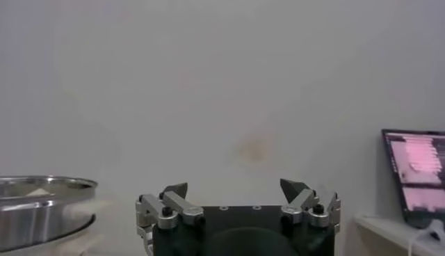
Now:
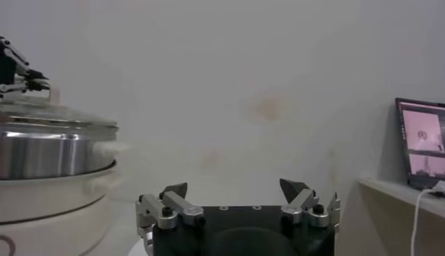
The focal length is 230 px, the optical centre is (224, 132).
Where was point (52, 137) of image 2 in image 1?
[25, 207]
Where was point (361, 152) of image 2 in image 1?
[354, 188]
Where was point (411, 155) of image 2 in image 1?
[405, 189]
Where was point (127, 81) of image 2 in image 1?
[117, 133]
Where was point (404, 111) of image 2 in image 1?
[392, 142]
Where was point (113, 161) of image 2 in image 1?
[93, 219]
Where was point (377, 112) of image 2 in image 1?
[365, 145]
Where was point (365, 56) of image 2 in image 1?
[344, 91]
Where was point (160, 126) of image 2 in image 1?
[149, 175]
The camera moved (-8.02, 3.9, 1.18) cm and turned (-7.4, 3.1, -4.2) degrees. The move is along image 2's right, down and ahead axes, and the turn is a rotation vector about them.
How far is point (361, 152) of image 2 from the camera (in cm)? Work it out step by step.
In image 1: (354, 188)
Lens distortion: small
With the camera's turn undone = (354, 188) rotated by (7.4, -3.1, 4.2) degrees = (332, 165)
Disparity in x = 332 - 361 = -29 px
Pixels from centre = 332 - 224 = 108 px
Depth = (focal length * move right - pixels from centre * move ahead) / disparity = (230 * (-8.02) - 108 * 1.18) / (-29) = (-1844.6 - 127.44) / (-29) = -1972.04 / (-29) = 68.0 cm
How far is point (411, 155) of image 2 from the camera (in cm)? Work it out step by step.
In image 1: (405, 189)
Lens distortion: small
With the camera's turn undone = (405, 189) rotated by (7.4, -3.1, 4.2) degrees = (378, 168)
Disparity in x = 378 - 411 = -33 px
Pixels from centre = 378 - 224 = 154 px
Depth = (focal length * move right - pixels from centre * move ahead) / disparity = (230 * (-8.02) - 154 * 1.18) / (-33) = (-1844.6 - 181.72) / (-33) = -2026.32 / (-33) = 61.4 cm
